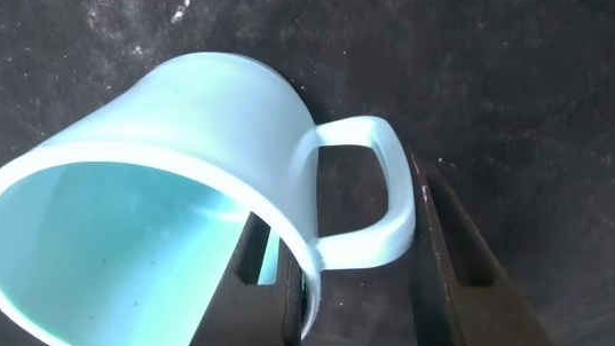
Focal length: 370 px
what is distance between the point at (564, 187) and the light blue cup at (165, 204)
a) 17.9 cm
b) 25.3 cm
a
Given 8.3 cm, is the light blue cup at (165, 204) nearer the camera than that?
a) Yes
b) No
b
Roughly how much farther back than the point at (352, 101) is the point at (612, 332)?
a) 5.5 cm
b) 8.9 cm
c) 14.4 cm
d) 23.3 cm
a
what depth is the point at (178, 4) at
a) 24.3 cm
b) 14.6 cm
c) 40.4 cm
b
what is distance between the point at (60, 140) and the point at (352, 101)
a) 11.1 cm
b) 5.5 cm
a
What's the range from the camera to the point at (490, 209)?
a) 25.4 cm
b) 18.0 cm
c) 50.6 cm
d) 35.9 cm
b
